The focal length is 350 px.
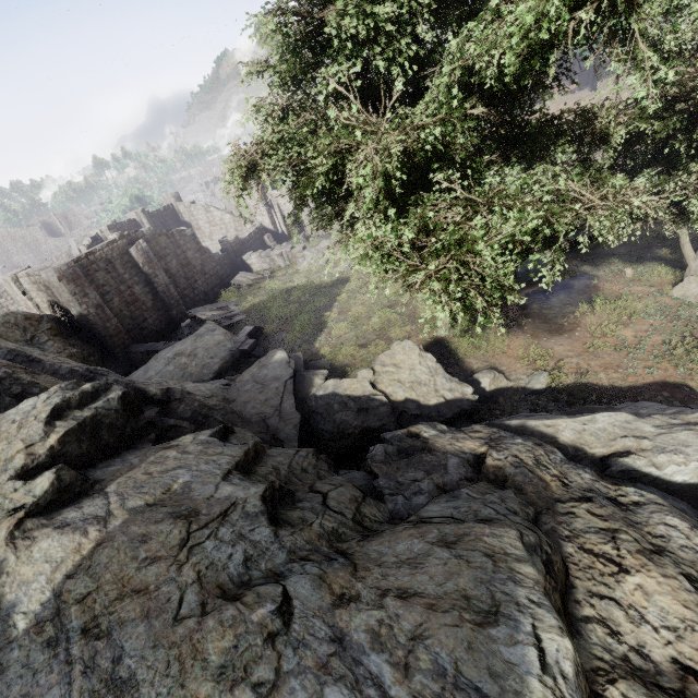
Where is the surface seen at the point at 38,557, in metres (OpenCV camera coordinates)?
(-3.55, 2.39, 3.99)

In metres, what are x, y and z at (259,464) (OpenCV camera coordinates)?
(-1.49, 1.91, 5.78)

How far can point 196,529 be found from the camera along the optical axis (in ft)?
12.7

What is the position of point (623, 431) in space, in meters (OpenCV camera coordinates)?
(4.99, 1.50, 6.35)

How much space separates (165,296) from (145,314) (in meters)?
1.98

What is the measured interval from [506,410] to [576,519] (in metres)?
6.68

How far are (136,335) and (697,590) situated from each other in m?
28.0

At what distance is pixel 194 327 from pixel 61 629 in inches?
920

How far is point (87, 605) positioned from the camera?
3439mm

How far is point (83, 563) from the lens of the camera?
3783mm

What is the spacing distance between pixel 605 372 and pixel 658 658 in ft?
30.7

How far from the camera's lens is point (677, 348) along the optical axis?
10164 mm

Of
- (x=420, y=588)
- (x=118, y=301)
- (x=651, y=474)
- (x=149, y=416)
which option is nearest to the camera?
(x=420, y=588)

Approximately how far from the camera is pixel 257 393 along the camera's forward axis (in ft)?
42.0

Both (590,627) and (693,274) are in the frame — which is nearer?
(590,627)

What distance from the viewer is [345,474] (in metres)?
6.52

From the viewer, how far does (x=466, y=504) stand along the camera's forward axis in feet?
14.5

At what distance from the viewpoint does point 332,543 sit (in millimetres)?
3975

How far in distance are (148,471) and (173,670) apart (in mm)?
3474

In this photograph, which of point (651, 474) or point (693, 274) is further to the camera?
point (693, 274)

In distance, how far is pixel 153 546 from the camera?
3.77 metres

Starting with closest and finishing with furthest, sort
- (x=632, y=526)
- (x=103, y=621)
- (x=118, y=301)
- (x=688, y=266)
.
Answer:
(x=103, y=621) → (x=632, y=526) → (x=688, y=266) → (x=118, y=301)

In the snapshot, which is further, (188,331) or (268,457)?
(188,331)
